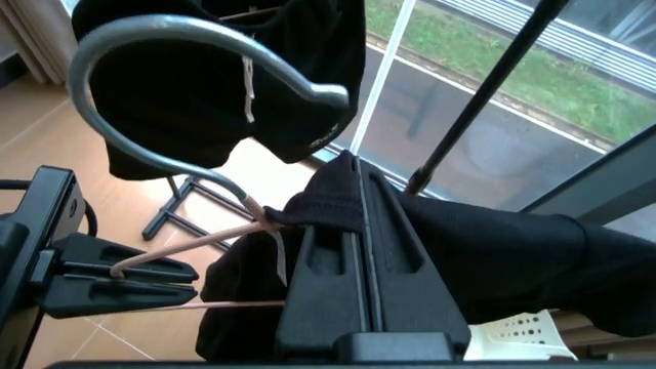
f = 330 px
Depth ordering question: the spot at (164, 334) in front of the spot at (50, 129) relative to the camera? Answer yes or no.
yes
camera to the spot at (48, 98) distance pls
The camera is 1.33m from the spot at (48, 98).
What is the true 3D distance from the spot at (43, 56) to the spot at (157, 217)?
Somewhere around 0.85m.
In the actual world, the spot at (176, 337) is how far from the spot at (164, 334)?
Straight line: 0.04m.
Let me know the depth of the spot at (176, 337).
Its depth is about 1.07m.
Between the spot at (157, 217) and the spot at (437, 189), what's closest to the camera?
That would be the spot at (157, 217).
